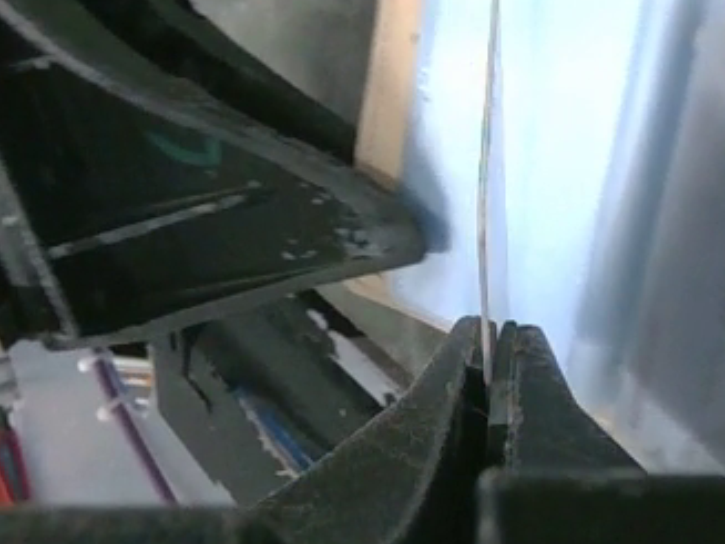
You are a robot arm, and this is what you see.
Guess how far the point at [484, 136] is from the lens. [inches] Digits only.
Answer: 8.0
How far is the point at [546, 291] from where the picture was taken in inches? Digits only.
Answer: 8.0
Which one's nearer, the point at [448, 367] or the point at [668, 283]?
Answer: point at [448, 367]
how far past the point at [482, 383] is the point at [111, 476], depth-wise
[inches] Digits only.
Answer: 18.9
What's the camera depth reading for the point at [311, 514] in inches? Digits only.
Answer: 3.1
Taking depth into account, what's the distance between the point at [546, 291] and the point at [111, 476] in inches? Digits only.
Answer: 17.6
